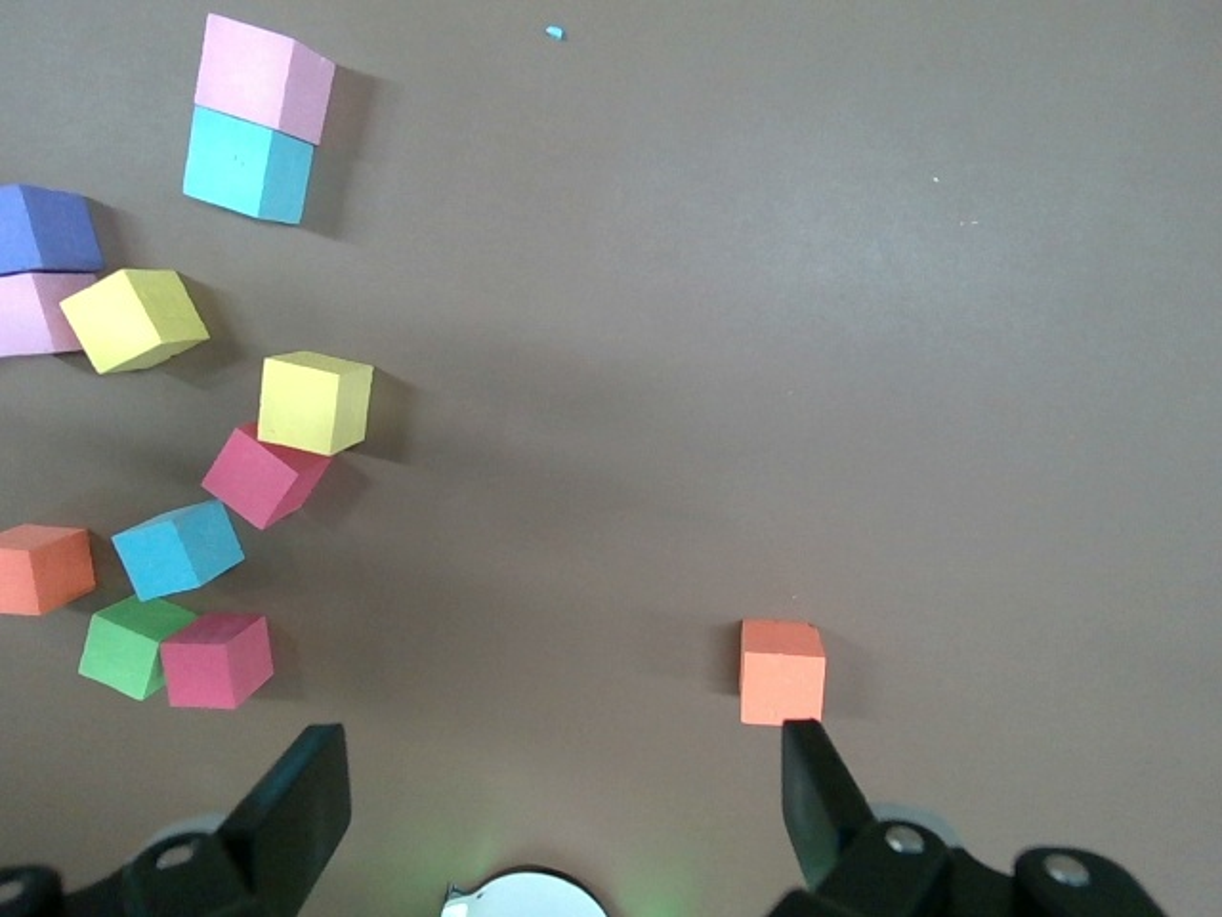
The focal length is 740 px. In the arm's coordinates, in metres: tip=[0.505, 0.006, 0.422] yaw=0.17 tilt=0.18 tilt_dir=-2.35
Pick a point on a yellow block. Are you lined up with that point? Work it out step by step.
Yellow block: pixel (316, 396)
Where the gripper would land: (673, 419)
Error right in the image ≈ -0.259 m
Error up in the image ≈ 0.025 m
Image right, in the arm's axes = (cos(yaw), sin(yaw)) = (cos(0.17), sin(0.17)) = (0.986, 0.169)
Image up, in the arm's axes = (-sin(yaw), cos(yaw)) = (-0.169, 0.986)
Move = error right × image right + error up × image up = -0.259 × (0.986, 0.169) + 0.025 × (-0.169, 0.986) = (-0.260, -0.019) m
Goal = tip + move = (0.505, 0.006) + (-0.260, -0.019) = (0.245, -0.013) m
Distance to move = √((-0.260)² + (-0.019)²) = 0.261 m
Lined up (within 0.02 m)? 0.261 ≥ 0.02, so no
